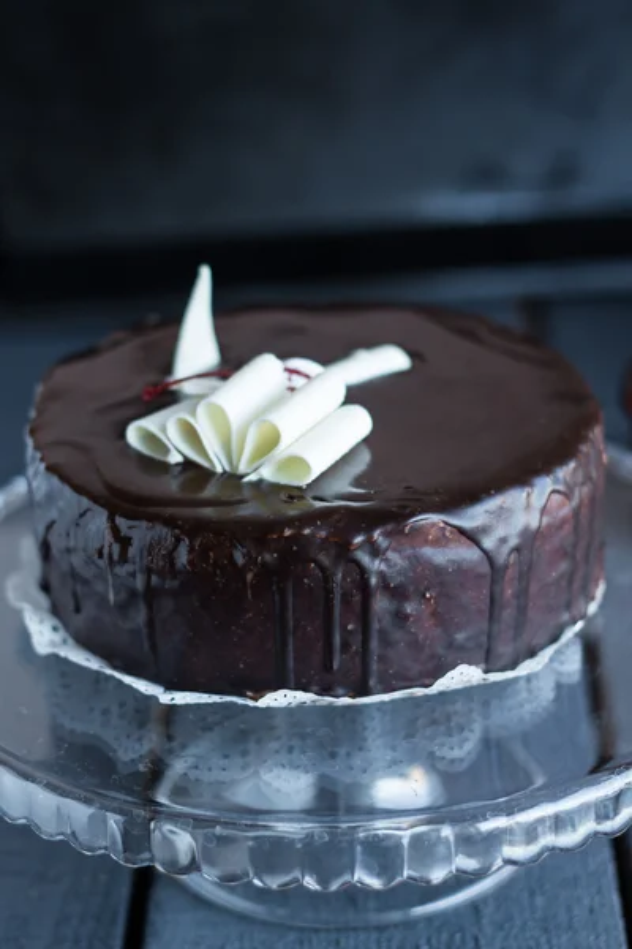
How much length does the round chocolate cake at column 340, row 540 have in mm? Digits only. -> 206
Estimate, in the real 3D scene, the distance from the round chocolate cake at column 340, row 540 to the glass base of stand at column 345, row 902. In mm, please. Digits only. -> 139
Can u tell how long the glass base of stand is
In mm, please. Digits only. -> 118
